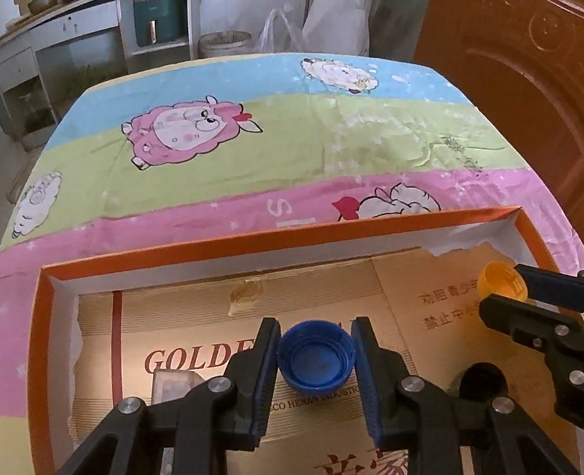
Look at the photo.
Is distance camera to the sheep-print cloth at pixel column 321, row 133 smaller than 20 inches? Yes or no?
yes
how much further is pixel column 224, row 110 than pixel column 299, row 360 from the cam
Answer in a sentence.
How much farther pixel column 224, row 110 is than pixel column 299, row 360 from the camera: 6.2 inches.
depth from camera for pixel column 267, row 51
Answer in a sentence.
The camera sees pixel column 267, row 51 at a depth of 36.6 inches.
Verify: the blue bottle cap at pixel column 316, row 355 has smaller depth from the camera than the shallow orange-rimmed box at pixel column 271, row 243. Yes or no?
yes
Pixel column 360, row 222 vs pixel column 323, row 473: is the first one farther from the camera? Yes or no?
yes
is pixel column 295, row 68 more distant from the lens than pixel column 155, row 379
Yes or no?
yes
